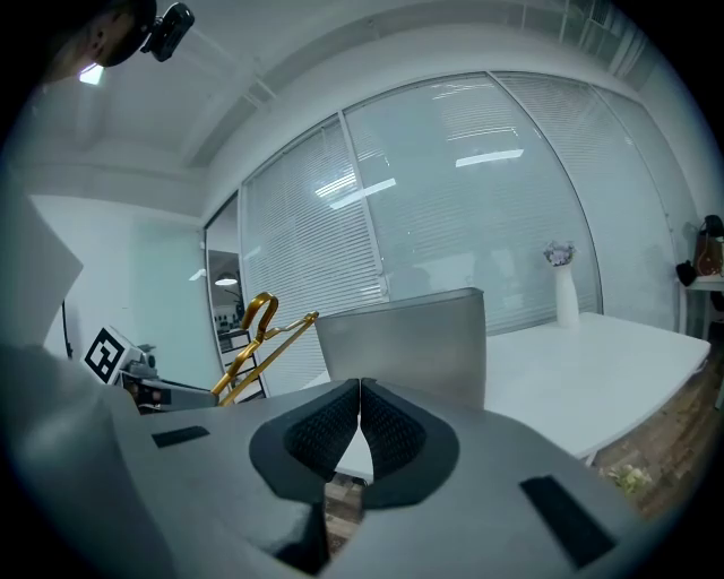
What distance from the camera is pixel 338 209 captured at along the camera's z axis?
0.886 m

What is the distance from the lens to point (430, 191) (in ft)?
2.287

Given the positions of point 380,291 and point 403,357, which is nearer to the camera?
point 403,357

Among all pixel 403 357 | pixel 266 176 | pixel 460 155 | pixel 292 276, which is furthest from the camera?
pixel 266 176

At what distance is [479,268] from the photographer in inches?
24.95

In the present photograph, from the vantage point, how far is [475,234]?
0.633 meters

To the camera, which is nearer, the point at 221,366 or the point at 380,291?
the point at 380,291

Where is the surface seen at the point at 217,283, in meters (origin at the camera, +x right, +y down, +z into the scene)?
(-1.637, -0.097, 1.596)

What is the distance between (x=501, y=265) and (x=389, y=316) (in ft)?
2.140

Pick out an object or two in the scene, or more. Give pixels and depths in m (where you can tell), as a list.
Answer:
- container (405, 339): 0.254 m
- hanger (258, 339)

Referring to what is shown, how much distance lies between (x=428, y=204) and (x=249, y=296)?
4.430 ft

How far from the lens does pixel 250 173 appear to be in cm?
118.0

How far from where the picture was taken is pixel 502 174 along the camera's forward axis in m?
0.559

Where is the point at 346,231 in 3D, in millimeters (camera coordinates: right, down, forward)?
(-83, -320, 869)

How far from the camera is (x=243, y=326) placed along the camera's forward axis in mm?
181

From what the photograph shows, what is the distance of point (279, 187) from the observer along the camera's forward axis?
1071 millimetres

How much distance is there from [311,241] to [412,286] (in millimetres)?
625

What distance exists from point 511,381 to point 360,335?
37.0 cm
